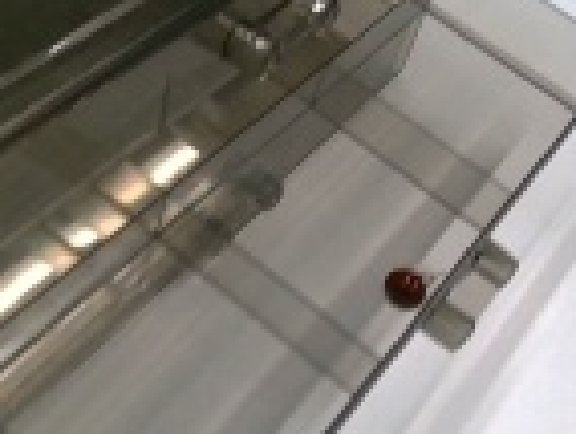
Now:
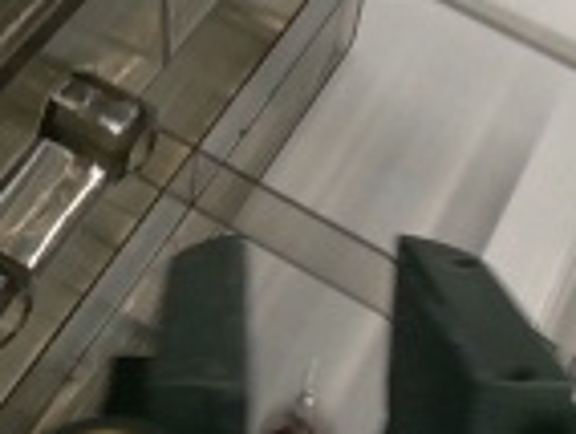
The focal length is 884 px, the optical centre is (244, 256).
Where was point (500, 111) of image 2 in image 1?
[489, 128]
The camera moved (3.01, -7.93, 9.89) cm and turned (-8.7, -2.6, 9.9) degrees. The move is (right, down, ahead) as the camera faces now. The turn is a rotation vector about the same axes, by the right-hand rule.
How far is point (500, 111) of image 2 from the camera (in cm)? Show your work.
In image 1: (489, 128)
Lens distortion: small
Without the rotation = (489, 128) rotated by (8.7, 2.6, -9.9) degrees = (504, -62)
Shift in y = -62 - 111 = -173 px
Pixels from centre = -62 - 256 = -318 px
Depth = (focal length * move down - pixels from centre * move ahead) / shift = (884 * (-7.93) - (-318) * 9.89) / (-173) = (-7010.12 - (-3145.02)) / (-173) = -3865.1 / (-173) = 22.3 cm
